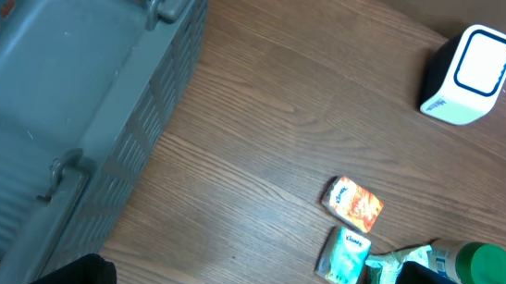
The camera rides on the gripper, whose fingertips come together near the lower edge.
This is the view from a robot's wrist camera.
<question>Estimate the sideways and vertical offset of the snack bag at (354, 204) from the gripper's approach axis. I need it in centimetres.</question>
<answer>Right 14.1 centimetres / down 16.0 centimetres.</answer>
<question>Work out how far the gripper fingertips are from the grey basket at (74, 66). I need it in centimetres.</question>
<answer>~41.6 centimetres.</answer>
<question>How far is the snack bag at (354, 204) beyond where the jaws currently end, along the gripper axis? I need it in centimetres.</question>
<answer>~28.5 centimetres.</answer>
